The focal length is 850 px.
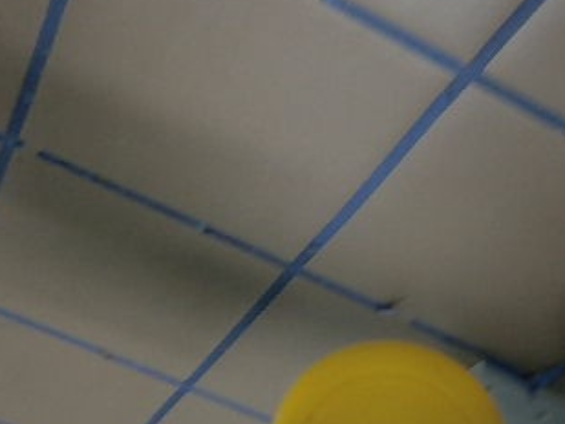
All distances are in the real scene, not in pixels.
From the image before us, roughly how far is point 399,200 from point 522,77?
13.0 centimetres

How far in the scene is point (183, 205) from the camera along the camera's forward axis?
0.63 metres

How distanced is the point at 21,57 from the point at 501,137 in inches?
12.31

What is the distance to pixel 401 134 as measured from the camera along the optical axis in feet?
1.77

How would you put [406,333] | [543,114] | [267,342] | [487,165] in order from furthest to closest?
[267,342], [406,333], [487,165], [543,114]

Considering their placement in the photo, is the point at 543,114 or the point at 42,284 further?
the point at 42,284

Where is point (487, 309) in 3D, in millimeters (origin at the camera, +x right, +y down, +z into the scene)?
(158, 75, 650)

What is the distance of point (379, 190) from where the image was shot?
0.58 m

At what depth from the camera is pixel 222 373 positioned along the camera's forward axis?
782mm

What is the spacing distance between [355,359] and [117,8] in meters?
0.40

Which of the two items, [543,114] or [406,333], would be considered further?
[406,333]

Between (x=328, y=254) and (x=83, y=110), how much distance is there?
0.21 metres

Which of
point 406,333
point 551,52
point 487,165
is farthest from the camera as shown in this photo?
point 406,333

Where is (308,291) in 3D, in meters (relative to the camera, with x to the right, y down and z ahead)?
(0.021, 0.063, 0.674)

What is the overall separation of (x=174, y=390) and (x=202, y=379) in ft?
0.13

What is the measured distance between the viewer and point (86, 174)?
620 millimetres

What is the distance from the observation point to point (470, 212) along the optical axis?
1.906 ft

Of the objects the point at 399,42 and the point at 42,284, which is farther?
the point at 42,284

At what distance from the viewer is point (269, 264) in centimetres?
65.8

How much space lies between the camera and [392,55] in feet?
1.62

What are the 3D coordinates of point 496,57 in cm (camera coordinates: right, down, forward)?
(12.4, -9.0, 48.3)

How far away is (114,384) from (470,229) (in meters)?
0.41

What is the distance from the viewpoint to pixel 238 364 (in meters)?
0.77
